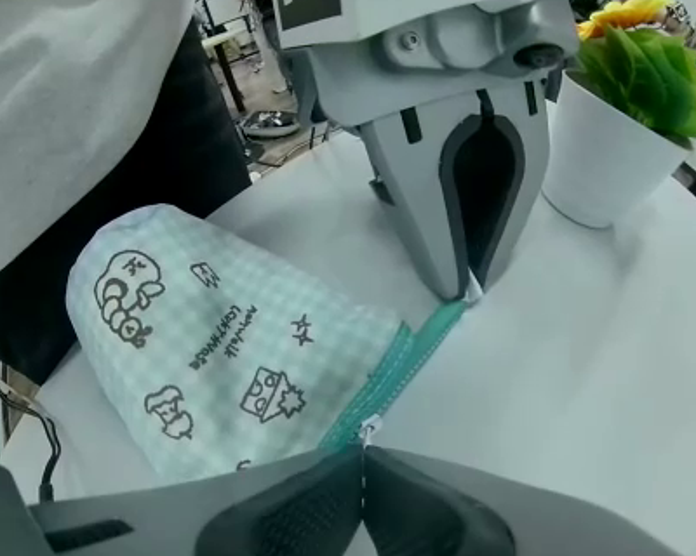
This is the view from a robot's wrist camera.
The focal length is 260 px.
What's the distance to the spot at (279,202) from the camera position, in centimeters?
21.7 cm
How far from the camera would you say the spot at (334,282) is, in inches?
6.5 in
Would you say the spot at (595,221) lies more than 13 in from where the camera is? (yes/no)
No
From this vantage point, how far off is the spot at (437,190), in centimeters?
10.2 cm
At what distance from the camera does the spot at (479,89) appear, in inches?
3.5 in
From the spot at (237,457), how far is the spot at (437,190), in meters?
0.138 m
